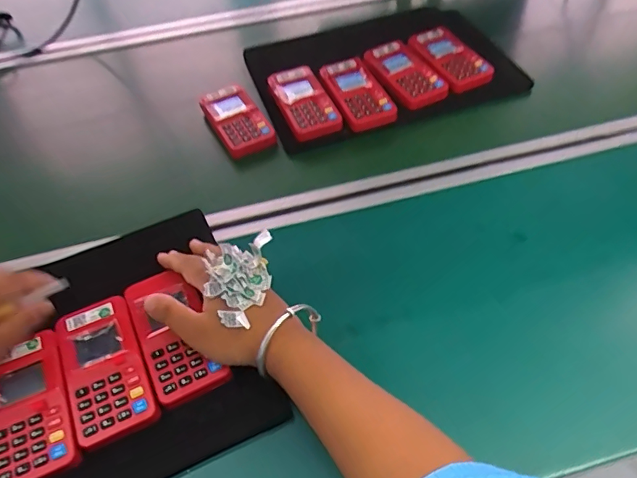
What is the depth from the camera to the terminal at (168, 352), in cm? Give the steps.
Opposite edges: (150, 277), (198, 395)
Actual size parallel to the image plane: about 11.0 cm
Size in the image = sqrt((198 - 150)^2 + (395 - 277)^2) = 127 px
Focal length: about 490 px
Depth = focal length * actual size / size in the image = 490 * 11.0 / 127 = 42.4 cm
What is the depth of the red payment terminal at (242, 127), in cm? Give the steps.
Opposite edges: (217, 90), (258, 152)
Actual size parallel to the image plane: about 9.4 cm
Size in the image = sqrt((258 - 217)^2 + (152 - 90)^2) = 74 px
Depth = focal length * actual size / size in the image = 490 * 9.4 / 74 = 62.2 cm
